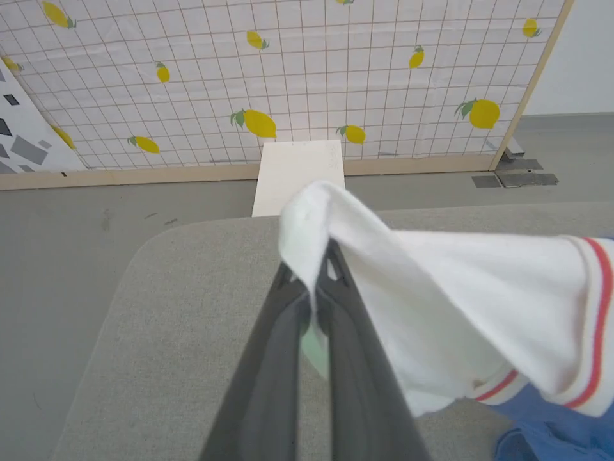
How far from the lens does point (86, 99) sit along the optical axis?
727 mm

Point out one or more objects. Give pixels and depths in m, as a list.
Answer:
- screen [276,77]: 0.692 m

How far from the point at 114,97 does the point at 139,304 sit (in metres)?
0.606

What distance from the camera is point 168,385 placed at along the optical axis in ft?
0.981

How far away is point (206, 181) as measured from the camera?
948 millimetres

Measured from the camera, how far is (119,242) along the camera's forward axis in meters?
0.839

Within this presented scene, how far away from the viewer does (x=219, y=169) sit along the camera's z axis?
909 mm

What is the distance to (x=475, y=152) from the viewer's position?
2.770ft

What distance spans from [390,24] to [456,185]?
0.460 metres

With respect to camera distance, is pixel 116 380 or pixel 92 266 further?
pixel 92 266

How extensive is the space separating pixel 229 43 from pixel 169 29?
0.395 ft

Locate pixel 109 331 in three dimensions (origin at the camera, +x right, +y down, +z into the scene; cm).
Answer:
(-22.2, 11.3, 34.7)

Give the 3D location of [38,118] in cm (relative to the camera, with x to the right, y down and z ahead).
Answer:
(-68.8, -28.7, 75.9)

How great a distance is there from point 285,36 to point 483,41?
0.406 m

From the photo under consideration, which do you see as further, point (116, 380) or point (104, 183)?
point (104, 183)

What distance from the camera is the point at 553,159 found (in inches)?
35.84

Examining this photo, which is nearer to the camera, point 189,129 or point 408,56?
point 408,56

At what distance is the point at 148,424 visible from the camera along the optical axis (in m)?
0.281
